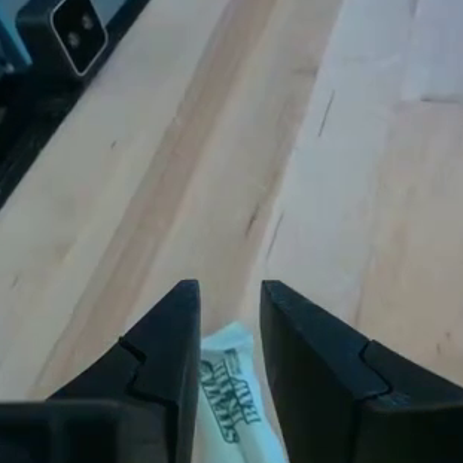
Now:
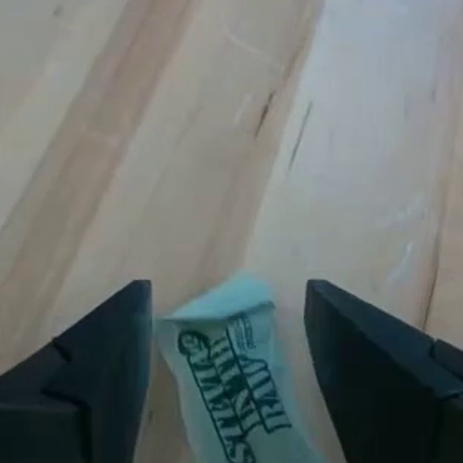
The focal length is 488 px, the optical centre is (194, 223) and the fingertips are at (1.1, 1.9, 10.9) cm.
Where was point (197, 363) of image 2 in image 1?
[205, 382]
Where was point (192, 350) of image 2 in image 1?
[202, 373]
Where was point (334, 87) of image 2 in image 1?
[298, 202]
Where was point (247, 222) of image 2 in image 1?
[239, 292]
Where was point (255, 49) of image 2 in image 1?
[246, 175]
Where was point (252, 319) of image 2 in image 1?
[239, 355]
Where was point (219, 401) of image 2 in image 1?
[218, 404]
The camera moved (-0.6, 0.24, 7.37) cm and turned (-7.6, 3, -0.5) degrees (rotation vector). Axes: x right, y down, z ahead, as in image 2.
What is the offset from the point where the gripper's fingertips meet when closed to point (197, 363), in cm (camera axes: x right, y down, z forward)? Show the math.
Match in image 1: (205, 382)
Lens distortion: small
Without the rotation = (205, 382) rotated by (7.6, -3, 0.5) degrees = (178, 313)
Shift in y = 313 - 363 = -50 px
Pixels from centre = 313 - 223 = 90 px
Depth = (focal length × move down - pixels from centre × move ahead) / shift = (488 × 0.24 - 90 × 7.37) / (-50) = (117.12 - 663.3) / (-50) = -546.18 / (-50) = 10.9 cm
Right of the camera = (x - centre x) × depth / focal length = (197 - 194) × 10.9 / 488 = 0.1 cm
Down from the camera = (y - centre y) × depth / focal length = (363 - 223) × 10.9 / 488 = 3.1 cm
From the fingertips = (right, down, depth) - fingertips = (0.1, 3.1, 10.9) - (1.1, 1.9, 10.9) = (-1.0, 1.2, 0.0) cm
Between the fingers? maybe
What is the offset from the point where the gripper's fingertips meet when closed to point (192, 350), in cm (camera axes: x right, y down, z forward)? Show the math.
Match in image 1: (202, 373)
Lens distortion: small
Without the rotation = (202, 373) rotated by (7.6, -3, 0.5) degrees = (176, 305)
Shift in y = 305 - 350 = -45 px
Pixels from centre = 305 - 223 = 82 px
Depth = (focal length × move down - pixels from centre × move ahead) / shift = (488 × 0.24 - 82 × 7.37) / (-45) = (117.12 - 604.34) / (-45) = -487.22 / (-45) = 10.8 cm
Right of the camera = (x - centre x) × depth / focal length = (192 - 194) × 10.8 / 488 = 0.0 cm
Down from the camera = (y - centre y) × depth / focal length = (350 - 223) × 10.8 / 488 = 2.8 cm
From the fingertips = (right, down, depth) - fingertips = (0.0, 2.8, 10.8) - (1.1, 1.9, 10.9) = (-1.1, 0.9, -0.1) cm
Between the fingers? yes
